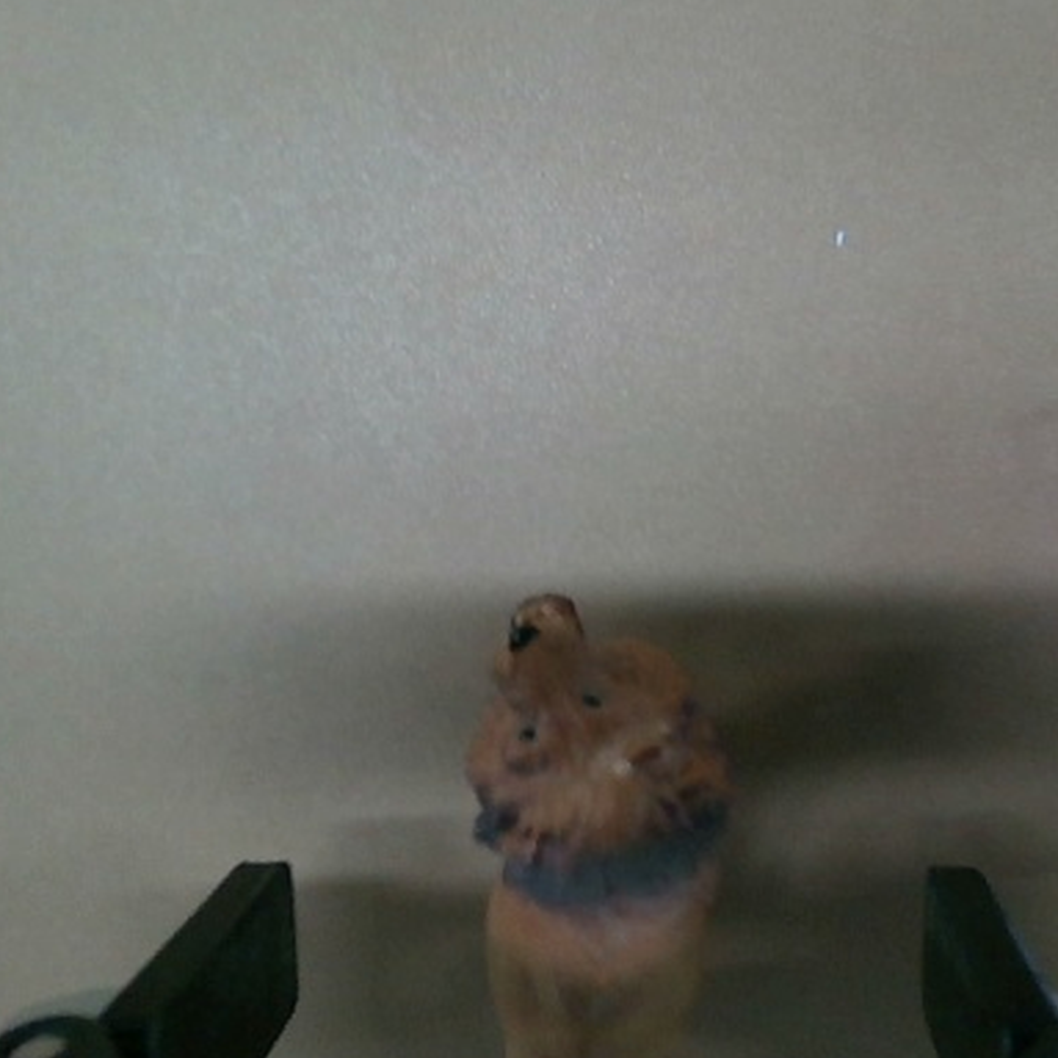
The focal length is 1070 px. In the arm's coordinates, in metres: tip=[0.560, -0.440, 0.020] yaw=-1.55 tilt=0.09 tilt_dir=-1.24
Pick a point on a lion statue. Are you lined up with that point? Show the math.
Lion statue: at (592, 849)
Spot straight below the gripper: (612, 891)
Gap right in the image ≈ -0.003 m
Gap up in the image ≈ 0.020 m
Image right, in the arm's axes = (cos(yaw), sin(yaw)) = (cos(-1.55), sin(-1.55)) = (0.021, -1.000)
Image up, in the arm's axes = (-sin(yaw), cos(yaw)) = (1.000, 0.021)
Move = gap right · image right + gap up · image up = -0.003 · (0.021, -1.000) + 0.020 · (1.000, 0.021) = (0.020, 0.003) m
Target = tip + move = (0.560, -0.440) + (0.020, 0.003) = (0.580, -0.437) m
Distance to move = √(0.020² + 0.003²) = 0.02022 m
Lined up (within 0.02 m)? 0.02022 ≥ 0.02, so no
